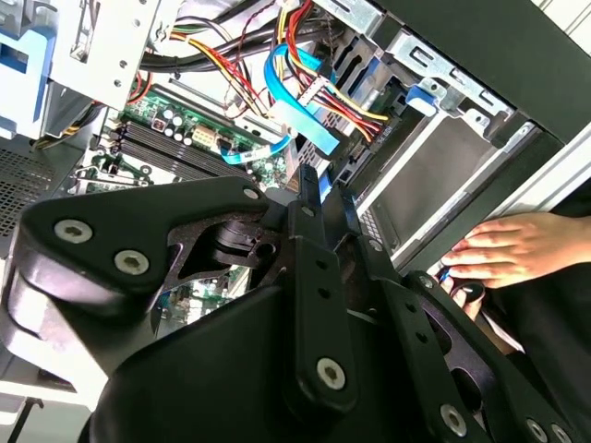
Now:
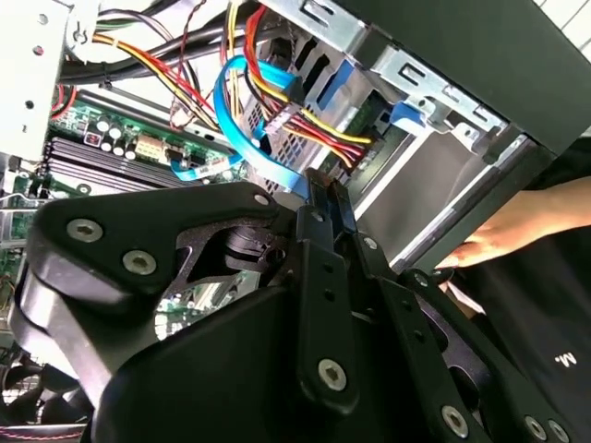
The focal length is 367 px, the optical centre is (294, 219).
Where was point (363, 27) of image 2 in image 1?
[380, 14]
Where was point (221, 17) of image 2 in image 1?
[273, 21]
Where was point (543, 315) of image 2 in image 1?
[588, 354]
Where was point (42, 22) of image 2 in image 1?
[142, 2]
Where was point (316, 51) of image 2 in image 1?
[352, 53]
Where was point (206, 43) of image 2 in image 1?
[260, 43]
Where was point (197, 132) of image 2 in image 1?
[246, 127]
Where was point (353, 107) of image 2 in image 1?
[375, 90]
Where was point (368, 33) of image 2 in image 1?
[384, 19]
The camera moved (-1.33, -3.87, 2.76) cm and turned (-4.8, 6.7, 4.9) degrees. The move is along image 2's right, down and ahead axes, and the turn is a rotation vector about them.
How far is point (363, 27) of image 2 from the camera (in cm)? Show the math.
Match in image 1: (380, 14)
Lens distortion: small
Corrected for the turn = (380, 14) rotated by (4.8, -6.7, -4.9) degrees = (319, -29)
Disparity in y = -29 - 27 = -56 px
Pixels from centre = -29 - 219 = -248 px
Depth = (focal length × move down - pixels from centre × move ahead) / disparity = (367 × (-3.87) - (-248) × 2.76) / (-56) = (-1420.29 - (-684.48)) / (-56) = -735.81 / (-56) = 13.1 cm
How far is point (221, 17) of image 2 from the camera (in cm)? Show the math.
Match in image 1: (273, 21)
Lens distortion: small
Corrected for the turn = (273, 21) rotated by (4.8, -6.7, -4.9) degrees = (208, -20)
Disparity in y = -20 - 17 = -37 px
Pixels from centre = -20 - 219 = -239 px
Depth = (focal length × move down - pixels from centre × move ahead) / disparity = (367 × (-3.87) - (-239) × 2.76) / (-37) = (-1420.29 - (-659.64)) / (-37) = -760.65 / (-37) = 20.6 cm
